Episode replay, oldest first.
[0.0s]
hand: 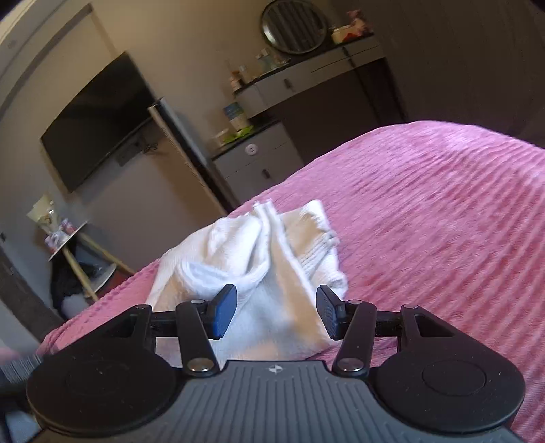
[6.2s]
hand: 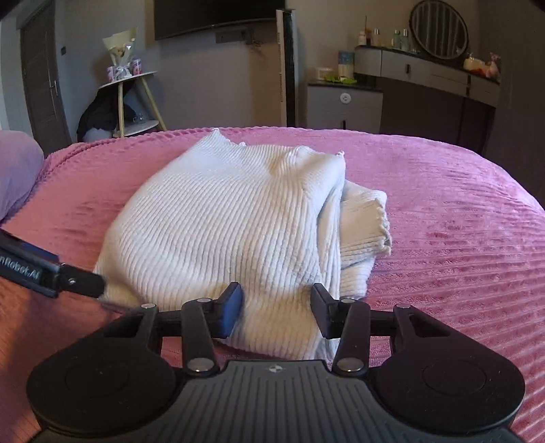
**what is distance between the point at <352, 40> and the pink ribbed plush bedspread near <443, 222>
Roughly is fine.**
149 cm.

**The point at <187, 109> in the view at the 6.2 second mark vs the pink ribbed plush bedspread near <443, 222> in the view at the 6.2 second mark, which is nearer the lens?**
The pink ribbed plush bedspread near <443, 222> in the view at the 6.2 second mark.

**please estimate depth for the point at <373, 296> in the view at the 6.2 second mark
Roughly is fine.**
17 cm.

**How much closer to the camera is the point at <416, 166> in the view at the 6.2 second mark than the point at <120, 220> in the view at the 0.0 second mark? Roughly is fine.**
131 cm.

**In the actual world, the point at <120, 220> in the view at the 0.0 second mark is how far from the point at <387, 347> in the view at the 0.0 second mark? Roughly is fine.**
198 cm.

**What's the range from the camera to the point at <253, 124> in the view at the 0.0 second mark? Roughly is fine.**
134 cm.

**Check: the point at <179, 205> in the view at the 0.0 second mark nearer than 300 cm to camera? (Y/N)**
Y.

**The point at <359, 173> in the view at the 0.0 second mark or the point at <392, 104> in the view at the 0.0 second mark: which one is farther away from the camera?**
The point at <392, 104> in the view at the 0.0 second mark.

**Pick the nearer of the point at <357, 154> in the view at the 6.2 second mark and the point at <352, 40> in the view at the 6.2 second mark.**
The point at <357, 154> in the view at the 6.2 second mark.

